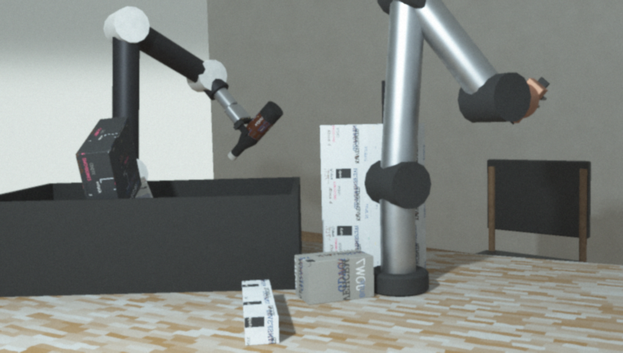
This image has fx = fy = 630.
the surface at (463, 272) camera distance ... 122.3 cm
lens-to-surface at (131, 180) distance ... 128.0 cm
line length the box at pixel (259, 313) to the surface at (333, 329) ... 11.6 cm
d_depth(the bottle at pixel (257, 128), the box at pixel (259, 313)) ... 108.1 cm
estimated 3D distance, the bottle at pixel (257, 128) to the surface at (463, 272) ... 91.3 cm
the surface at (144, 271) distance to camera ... 112.0 cm
